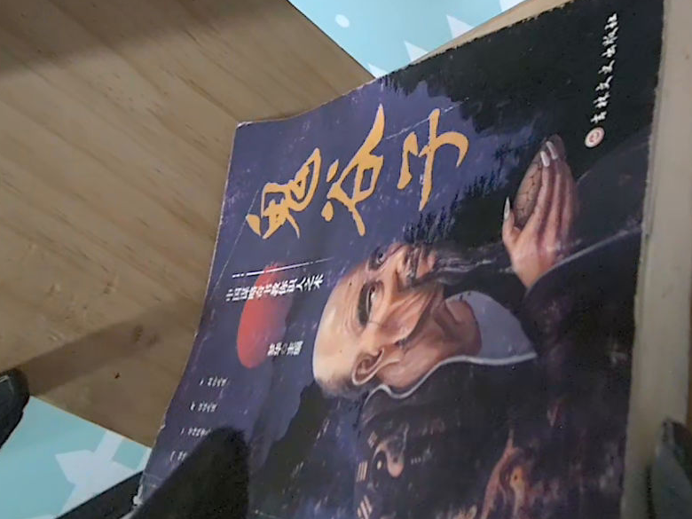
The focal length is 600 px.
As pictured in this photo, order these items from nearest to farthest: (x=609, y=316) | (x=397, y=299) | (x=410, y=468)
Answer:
1. (x=609, y=316)
2. (x=410, y=468)
3. (x=397, y=299)

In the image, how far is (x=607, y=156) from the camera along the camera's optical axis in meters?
0.116

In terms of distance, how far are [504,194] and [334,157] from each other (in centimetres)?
8.5

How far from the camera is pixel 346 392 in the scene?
157 millimetres

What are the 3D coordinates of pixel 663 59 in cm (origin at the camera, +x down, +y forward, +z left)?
(-4.0, 11.5, -6.9)

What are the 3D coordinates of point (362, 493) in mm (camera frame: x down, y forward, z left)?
(45, 141, -5)

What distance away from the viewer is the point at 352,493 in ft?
0.471

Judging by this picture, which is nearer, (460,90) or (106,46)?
(460,90)

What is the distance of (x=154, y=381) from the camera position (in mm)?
274

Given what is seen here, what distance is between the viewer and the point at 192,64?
284mm

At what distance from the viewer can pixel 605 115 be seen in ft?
0.393

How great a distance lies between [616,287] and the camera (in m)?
0.105

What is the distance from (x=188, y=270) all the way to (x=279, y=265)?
85 millimetres

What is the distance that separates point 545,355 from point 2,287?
8.33 inches

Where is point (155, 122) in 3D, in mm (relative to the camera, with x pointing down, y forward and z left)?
(-59, 277, 83)

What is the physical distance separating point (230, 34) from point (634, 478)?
0.857ft

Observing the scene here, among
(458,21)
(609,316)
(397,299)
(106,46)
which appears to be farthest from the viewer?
(458,21)

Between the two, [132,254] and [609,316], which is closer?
[609,316]

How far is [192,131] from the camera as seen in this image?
28.5 cm

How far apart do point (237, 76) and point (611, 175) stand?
0.222 metres

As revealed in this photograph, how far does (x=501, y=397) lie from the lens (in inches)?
4.63

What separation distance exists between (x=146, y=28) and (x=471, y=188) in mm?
195
